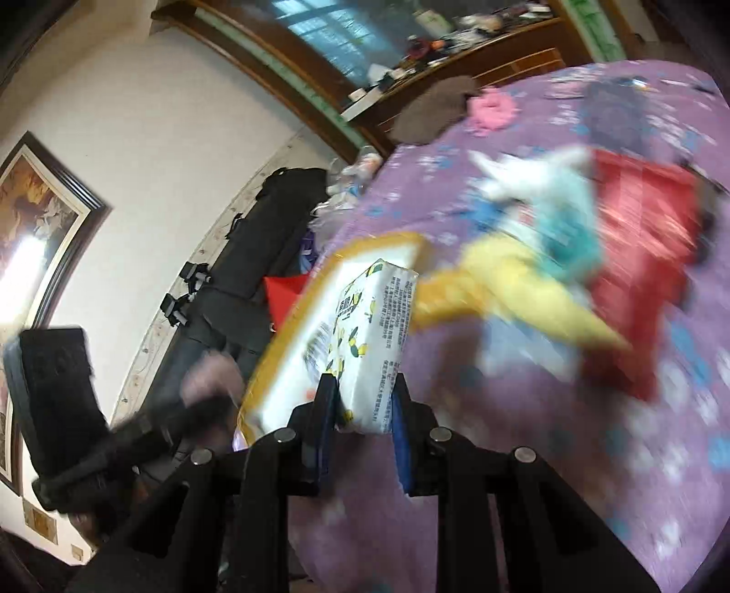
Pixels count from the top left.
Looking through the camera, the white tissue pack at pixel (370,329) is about 10.8 cm away.
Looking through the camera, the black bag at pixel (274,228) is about 128.1 cm away.
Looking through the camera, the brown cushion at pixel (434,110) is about 49.2 cm away.
